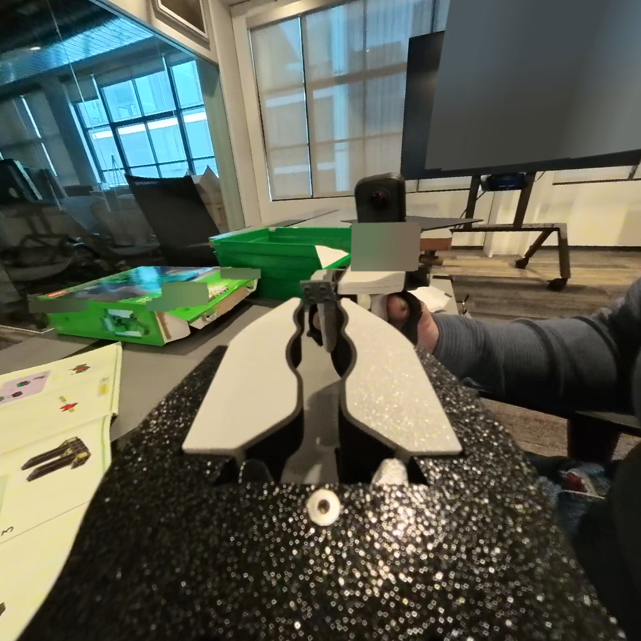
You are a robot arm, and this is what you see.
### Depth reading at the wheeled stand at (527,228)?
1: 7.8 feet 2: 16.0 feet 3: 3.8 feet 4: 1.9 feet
1

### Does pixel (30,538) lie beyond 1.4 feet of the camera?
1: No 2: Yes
1

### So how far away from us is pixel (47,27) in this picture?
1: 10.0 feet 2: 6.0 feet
1

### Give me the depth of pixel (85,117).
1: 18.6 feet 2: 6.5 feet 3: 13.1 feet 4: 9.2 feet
3

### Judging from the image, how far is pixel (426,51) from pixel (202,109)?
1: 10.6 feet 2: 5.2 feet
1

